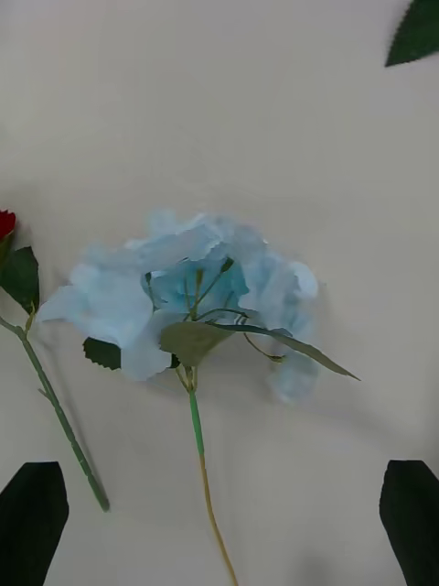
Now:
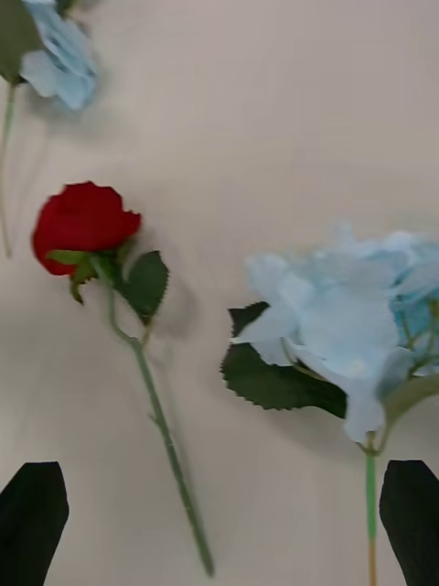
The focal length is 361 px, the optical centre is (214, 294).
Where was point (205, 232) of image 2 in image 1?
[72, 225]
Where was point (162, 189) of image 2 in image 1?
[33, 189]
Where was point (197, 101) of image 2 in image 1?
[54, 103]
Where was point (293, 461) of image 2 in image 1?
[155, 408]
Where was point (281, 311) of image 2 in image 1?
[74, 292]
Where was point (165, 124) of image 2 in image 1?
[30, 126]
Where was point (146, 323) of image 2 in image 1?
[30, 313]
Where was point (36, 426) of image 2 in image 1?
out of view
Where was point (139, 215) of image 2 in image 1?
[13, 214]
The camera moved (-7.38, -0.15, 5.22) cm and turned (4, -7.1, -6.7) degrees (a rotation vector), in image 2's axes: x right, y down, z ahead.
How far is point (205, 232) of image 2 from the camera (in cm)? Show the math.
Same point in image 1: (72, 225)
Lens distortion: small
Corrected for the turn = (72, 225) rotated by (-4, 7.1, 6.7) degrees = (130, 240)
Shift in x = 130 - 205 = -75 px
Pixels from centre = 130 - 214 = -84 px
Depth = (focal length * move right - pixels from centre * move ahead) / shift = (361 * (-7.38) - (-84) * 5.22) / (-75) = (-2664.18 - (-438.48)) / (-75) = -2225.7 / (-75) = 29.7 cm
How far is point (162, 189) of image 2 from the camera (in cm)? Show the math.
Same point in image 1: (33, 189)
Lens distortion: small
Corrected for the turn = (33, 189) rotated by (-4, 7.1, 6.7) degrees = (100, 204)
Shift in x = 100 - 162 = -62 px
Pixels from centre = 100 - 214 = -114 px
Depth = (focal length * move right - pixels from centre * move ahead) / shift = (361 * (-7.38) - (-114) * 5.22) / (-62) = (-2664.18 - (-595.08)) / (-62) = -2069.1 / (-62) = 33.4 cm
